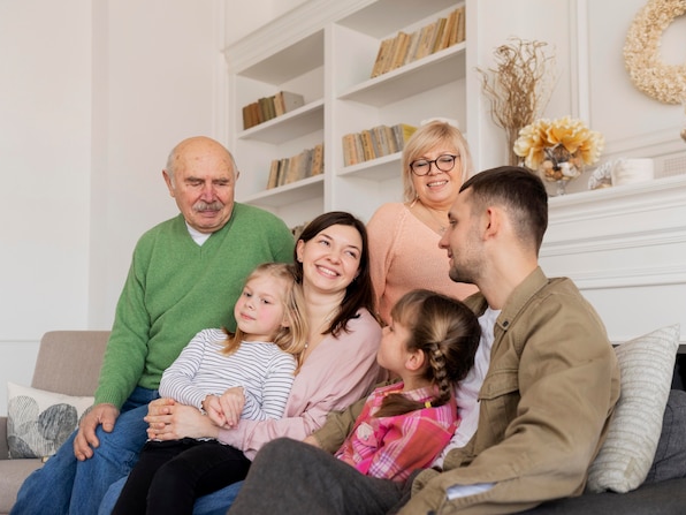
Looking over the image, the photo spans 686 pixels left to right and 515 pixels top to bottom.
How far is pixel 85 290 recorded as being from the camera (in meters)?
4.91

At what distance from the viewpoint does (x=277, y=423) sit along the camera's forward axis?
6.60ft

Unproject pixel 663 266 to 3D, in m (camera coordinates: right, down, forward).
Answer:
(1.12, 0.03, 2.81)

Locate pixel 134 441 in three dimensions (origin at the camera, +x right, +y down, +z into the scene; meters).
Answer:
(-0.59, 0.52, 2.25)

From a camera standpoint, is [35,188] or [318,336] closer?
[318,336]

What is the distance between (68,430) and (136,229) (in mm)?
2066

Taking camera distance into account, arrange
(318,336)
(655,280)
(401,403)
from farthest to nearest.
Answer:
(655,280) > (318,336) > (401,403)

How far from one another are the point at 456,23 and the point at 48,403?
8.56 feet

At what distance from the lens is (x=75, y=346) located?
3.31m

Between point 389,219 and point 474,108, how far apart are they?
58.2 inches

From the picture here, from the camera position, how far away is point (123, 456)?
7.31ft

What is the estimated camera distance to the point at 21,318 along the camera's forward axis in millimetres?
4651

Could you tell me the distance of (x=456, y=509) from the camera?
1237 millimetres

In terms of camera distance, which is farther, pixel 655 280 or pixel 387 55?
pixel 387 55

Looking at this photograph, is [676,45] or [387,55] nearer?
[676,45]

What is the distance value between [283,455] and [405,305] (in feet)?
1.93

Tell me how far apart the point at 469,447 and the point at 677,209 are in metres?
1.60

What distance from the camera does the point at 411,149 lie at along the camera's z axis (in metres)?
2.45

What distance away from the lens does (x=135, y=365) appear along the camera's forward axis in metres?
2.46

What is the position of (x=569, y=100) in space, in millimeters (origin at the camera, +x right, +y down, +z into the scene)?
(1035, -716, 3677)

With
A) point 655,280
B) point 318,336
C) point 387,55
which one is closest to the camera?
point 318,336

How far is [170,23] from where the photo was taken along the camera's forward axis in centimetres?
522

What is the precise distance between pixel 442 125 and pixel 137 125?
3.02 metres
